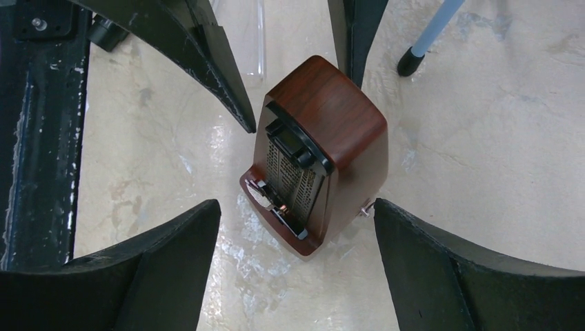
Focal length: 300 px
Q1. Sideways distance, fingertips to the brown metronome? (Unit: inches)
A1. right: 0.3in

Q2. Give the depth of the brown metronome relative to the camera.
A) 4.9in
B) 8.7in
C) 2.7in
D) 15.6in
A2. A)

